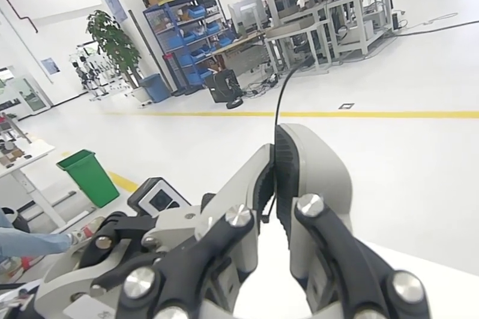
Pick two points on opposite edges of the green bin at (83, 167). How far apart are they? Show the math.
Real size: about 25.0 cm
Edges: (79, 188), (101, 167)
Size in the image = sqrt((101 - 79)^2 + (188 - 167)^2) = 30 px
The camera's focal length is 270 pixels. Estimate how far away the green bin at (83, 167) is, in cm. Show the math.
Distance from the camera = focal length * real size / size in the image = 270 * 25.0 / 30 = 225.0 cm
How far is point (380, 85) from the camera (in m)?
2.64
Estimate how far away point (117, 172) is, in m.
2.89
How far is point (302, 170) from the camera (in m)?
0.10
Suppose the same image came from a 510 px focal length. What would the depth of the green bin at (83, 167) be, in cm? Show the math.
Distance from the camera = focal length * real size / size in the image = 510 * 25.0 / 30 = 425.0 cm
